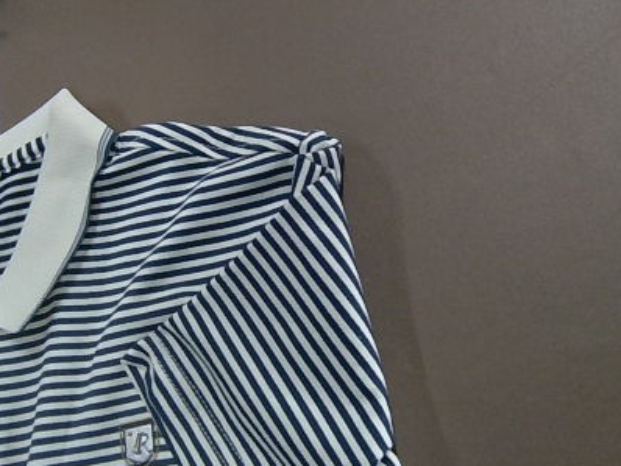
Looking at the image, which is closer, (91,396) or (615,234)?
(615,234)

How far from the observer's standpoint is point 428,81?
325 mm

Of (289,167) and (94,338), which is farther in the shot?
(94,338)

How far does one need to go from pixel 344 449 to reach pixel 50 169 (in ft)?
0.707

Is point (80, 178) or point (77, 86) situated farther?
point (77, 86)

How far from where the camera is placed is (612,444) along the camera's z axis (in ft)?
0.847

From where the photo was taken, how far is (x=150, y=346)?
331 mm

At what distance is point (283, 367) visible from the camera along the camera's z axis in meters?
0.304

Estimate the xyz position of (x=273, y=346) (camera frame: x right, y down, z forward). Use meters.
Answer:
(-0.016, 0.049, 0.309)

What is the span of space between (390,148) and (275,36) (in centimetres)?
8.9

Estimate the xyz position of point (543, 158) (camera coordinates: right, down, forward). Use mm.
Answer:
(96, -31, 297)

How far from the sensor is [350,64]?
0.343m

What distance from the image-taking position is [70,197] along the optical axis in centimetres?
37.3

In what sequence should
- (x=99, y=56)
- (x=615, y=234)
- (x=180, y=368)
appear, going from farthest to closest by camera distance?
1. (x=99, y=56)
2. (x=180, y=368)
3. (x=615, y=234)

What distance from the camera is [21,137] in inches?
15.61

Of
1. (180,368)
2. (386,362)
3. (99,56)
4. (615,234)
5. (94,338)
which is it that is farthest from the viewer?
(99,56)

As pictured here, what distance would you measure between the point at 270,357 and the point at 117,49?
0.200m

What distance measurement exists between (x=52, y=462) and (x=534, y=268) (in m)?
0.234

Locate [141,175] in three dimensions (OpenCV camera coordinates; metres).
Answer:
(-0.085, -0.029, 0.362)

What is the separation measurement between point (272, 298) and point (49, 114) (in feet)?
0.552

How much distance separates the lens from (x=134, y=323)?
339 mm

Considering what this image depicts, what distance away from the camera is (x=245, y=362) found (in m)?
0.311

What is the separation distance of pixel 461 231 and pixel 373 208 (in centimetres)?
4.1
